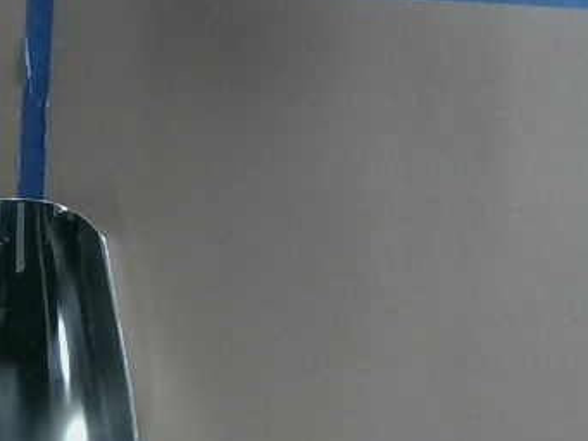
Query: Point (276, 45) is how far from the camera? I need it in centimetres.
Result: 30.8
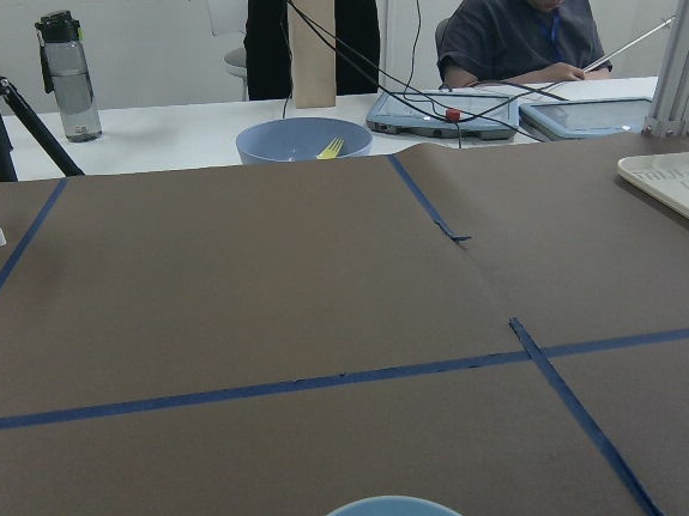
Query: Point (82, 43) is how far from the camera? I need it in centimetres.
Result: 101.8
